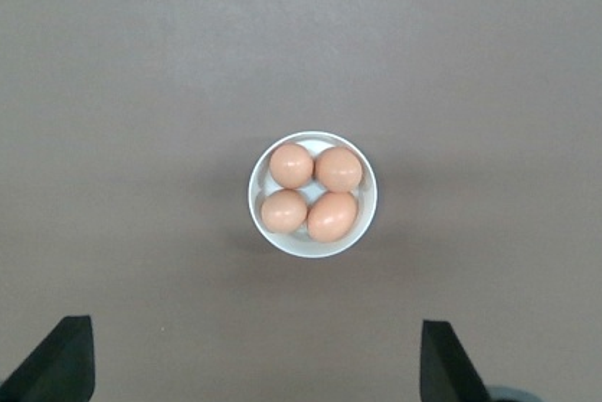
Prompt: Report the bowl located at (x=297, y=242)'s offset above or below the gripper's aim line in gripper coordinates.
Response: down by 9.1 centimeters

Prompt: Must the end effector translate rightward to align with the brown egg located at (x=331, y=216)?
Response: yes

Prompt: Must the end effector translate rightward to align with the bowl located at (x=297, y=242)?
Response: yes

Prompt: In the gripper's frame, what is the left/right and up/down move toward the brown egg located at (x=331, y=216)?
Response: right by 4.5 centimeters and down by 6.2 centimeters

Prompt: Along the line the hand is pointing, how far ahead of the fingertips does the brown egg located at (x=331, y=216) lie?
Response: 34.8 centimeters

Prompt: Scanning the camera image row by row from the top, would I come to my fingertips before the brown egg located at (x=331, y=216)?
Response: no

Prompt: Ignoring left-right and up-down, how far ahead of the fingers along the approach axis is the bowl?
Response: 36.1 centimeters

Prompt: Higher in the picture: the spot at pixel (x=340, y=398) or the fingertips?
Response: the fingertips

